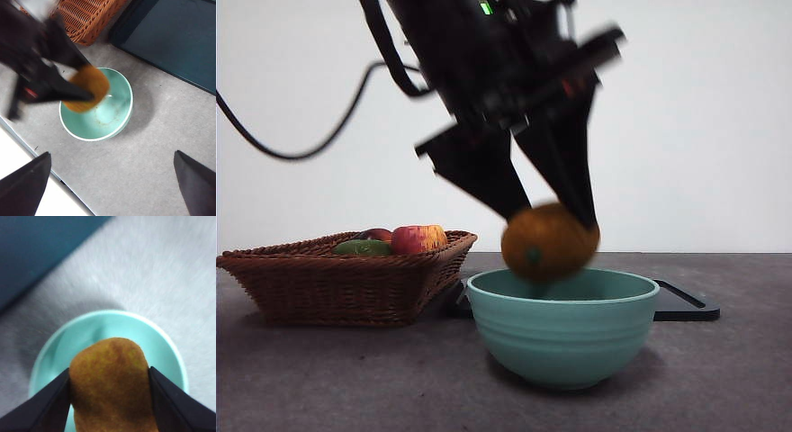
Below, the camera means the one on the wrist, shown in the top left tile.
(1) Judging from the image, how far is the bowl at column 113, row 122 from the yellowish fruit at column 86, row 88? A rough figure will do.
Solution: 12 centimeters
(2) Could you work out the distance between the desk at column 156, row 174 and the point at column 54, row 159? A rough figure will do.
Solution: 17 centimeters
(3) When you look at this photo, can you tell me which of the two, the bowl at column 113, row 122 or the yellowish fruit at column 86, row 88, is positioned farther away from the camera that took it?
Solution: the bowl
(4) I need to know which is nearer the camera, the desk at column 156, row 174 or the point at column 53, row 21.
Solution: the point at column 53, row 21
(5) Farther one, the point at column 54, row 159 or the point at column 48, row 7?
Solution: the point at column 54, row 159
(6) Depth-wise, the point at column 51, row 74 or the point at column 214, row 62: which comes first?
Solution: the point at column 51, row 74
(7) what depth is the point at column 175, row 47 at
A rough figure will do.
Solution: 37 centimeters
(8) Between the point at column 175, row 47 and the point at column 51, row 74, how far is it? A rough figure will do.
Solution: 24 centimeters
